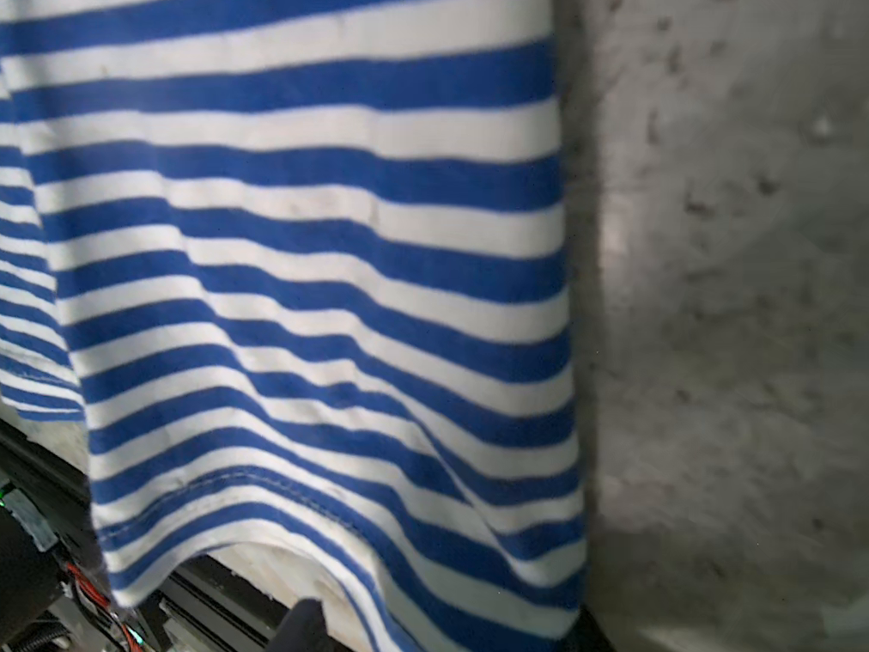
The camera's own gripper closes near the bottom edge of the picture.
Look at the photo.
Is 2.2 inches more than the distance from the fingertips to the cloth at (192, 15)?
no
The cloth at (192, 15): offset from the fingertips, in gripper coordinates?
left 1.0 inches, up 3.3 inches and forward 0.4 inches
